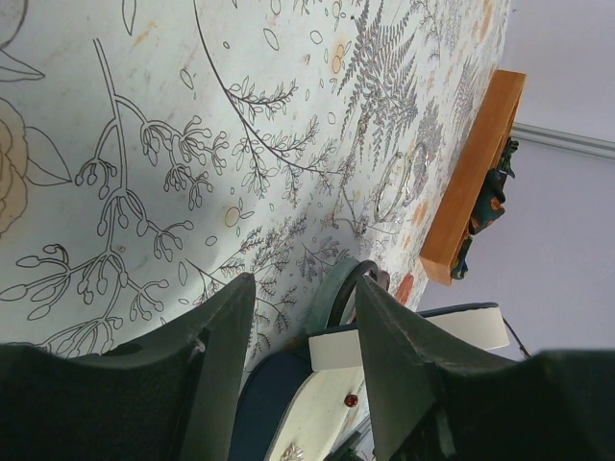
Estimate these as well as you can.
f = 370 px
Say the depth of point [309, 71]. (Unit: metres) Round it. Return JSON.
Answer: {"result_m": 0.17}
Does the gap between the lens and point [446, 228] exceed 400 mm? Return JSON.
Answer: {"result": true}
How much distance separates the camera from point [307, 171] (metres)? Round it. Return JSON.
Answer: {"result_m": 0.20}
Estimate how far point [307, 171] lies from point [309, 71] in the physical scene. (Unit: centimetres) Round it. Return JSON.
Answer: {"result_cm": 5}
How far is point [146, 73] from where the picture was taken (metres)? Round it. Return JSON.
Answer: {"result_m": 0.10}
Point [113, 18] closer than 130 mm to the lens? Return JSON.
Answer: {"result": true}
